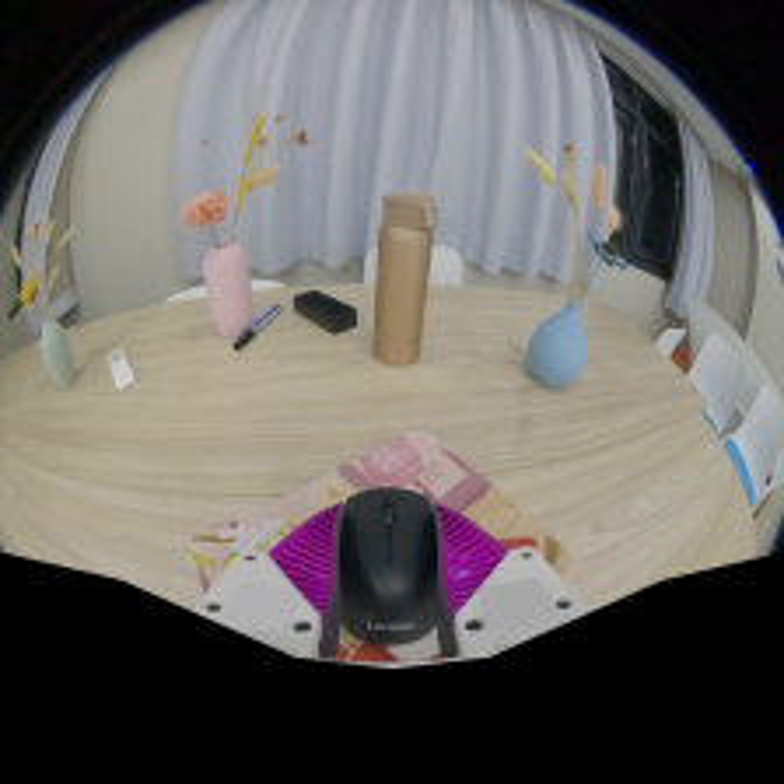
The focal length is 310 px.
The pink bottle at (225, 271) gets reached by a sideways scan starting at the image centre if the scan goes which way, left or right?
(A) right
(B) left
B
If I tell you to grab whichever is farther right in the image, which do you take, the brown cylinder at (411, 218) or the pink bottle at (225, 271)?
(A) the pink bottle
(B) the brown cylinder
B
